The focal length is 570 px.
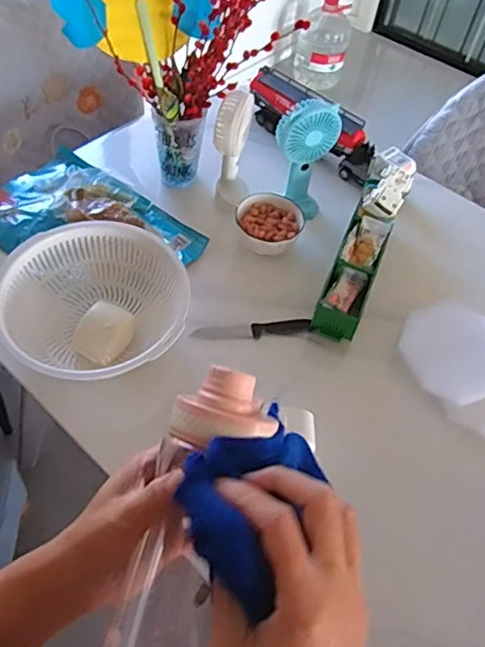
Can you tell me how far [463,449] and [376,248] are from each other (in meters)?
0.299

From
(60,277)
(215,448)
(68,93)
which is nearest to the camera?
(215,448)

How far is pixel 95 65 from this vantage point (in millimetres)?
1191

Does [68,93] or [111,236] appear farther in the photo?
[68,93]

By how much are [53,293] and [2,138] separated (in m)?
0.476

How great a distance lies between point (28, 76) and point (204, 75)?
50.0 cm

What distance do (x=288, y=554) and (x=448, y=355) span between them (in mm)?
573

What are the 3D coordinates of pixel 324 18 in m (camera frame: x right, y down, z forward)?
(0.328, -1.221, 2.145)

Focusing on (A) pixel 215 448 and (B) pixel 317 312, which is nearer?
(A) pixel 215 448

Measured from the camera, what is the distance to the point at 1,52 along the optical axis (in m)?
1.040

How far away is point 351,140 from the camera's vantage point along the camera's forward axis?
3.223ft

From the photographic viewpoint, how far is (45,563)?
1.187 ft

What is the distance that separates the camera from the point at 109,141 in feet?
3.365

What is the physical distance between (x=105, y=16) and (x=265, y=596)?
2.340 feet

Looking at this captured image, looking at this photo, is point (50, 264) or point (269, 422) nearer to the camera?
point (269, 422)

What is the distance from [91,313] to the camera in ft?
2.480

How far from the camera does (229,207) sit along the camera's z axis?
0.948m

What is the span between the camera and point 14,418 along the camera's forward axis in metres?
1.339

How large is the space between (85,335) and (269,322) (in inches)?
10.11

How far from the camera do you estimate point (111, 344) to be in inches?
29.92

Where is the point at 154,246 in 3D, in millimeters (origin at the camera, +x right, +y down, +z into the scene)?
(-129, -116, 817)

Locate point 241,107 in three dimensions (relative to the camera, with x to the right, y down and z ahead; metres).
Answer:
(-0.001, -0.326, 0.817)

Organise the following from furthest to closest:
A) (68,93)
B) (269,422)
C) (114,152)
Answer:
(68,93) > (114,152) > (269,422)
